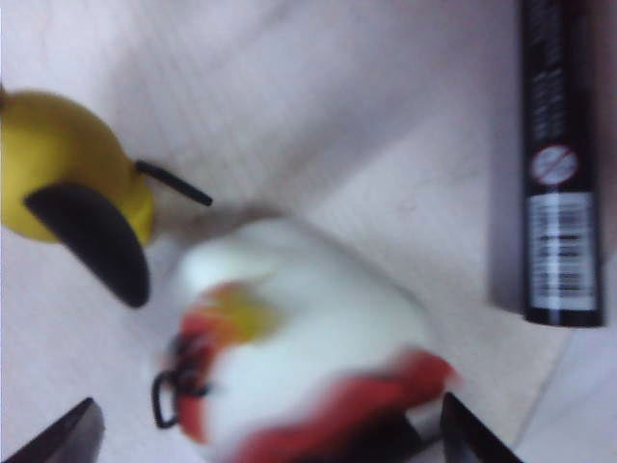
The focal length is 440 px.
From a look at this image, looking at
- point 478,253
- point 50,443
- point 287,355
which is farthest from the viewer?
point 478,253

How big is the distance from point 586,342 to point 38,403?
154 mm

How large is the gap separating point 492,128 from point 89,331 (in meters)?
0.13

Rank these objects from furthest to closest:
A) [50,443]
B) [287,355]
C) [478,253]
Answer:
1. [478,253]
2. [287,355]
3. [50,443]

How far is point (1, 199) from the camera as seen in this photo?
83mm

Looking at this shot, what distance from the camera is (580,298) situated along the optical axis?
0.10 meters

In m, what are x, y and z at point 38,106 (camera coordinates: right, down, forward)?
(-0.054, -0.024, 0.086)

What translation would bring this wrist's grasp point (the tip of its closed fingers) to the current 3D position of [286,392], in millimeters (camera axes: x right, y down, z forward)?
(3, -1, 2)

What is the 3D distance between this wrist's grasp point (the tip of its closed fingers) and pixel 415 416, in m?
0.04

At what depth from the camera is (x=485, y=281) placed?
120mm

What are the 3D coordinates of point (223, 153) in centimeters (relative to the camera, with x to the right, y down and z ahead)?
(-2.7, -2.2, 12.8)

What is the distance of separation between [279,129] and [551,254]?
0.08 meters

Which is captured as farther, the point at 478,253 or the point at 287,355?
the point at 478,253

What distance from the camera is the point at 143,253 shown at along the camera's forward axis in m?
0.08

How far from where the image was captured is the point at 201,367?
3.77 inches

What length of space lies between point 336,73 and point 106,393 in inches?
4.46

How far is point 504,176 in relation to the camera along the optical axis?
12.2 centimetres

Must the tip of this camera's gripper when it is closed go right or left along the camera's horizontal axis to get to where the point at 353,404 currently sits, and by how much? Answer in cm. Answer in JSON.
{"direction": "right", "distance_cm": 1.8}

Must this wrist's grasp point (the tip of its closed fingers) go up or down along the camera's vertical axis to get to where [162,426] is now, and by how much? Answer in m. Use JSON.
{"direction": "down", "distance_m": 0.018}

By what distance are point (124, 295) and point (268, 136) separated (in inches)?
2.80

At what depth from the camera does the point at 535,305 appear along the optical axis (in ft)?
0.35

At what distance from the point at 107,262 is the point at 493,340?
9.8 centimetres

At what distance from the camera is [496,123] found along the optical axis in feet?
0.40

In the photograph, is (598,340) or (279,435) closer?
(279,435)

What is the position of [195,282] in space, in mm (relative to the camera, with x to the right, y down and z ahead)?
(-34, 15, 125)

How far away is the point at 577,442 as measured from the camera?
116 mm

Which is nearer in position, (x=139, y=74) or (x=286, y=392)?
(x=286, y=392)
